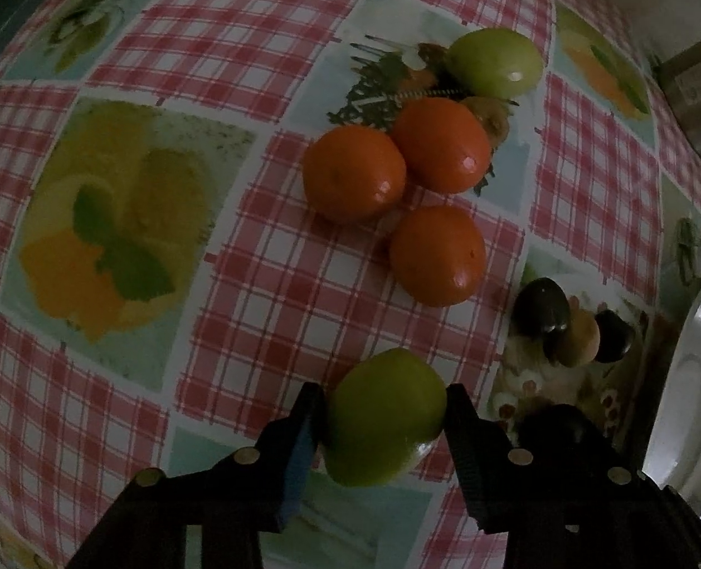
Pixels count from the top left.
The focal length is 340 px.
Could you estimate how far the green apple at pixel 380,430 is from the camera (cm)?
I'd say 9.8 centimeters.
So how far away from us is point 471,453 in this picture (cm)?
That's 7.9 centimeters.
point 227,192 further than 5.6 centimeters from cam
yes
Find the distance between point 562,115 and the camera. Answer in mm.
159 millimeters, roughly.
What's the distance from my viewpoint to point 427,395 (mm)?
Looks like 101 millimeters.
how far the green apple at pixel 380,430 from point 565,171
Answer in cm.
Best guess: 16.3 centimeters.
